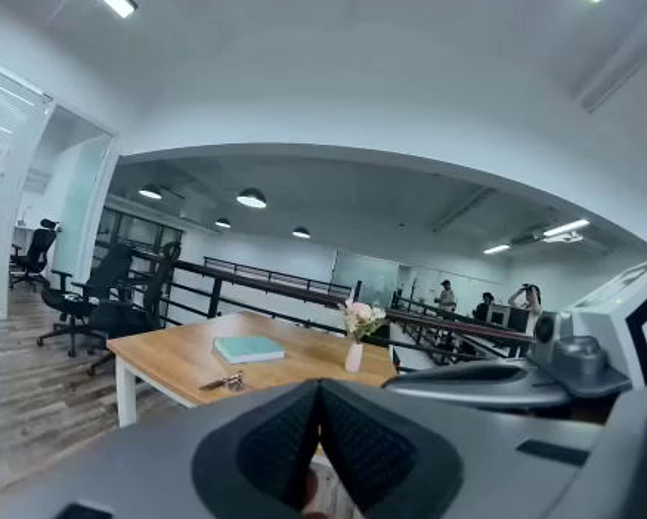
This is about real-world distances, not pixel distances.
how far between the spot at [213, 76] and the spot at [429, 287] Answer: around 6.28 m
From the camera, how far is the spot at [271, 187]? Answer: around 5.44 m
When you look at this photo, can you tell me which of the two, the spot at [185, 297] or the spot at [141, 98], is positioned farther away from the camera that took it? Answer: the spot at [185, 297]
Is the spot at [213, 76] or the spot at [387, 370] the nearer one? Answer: the spot at [387, 370]
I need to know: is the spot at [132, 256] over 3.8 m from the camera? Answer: no
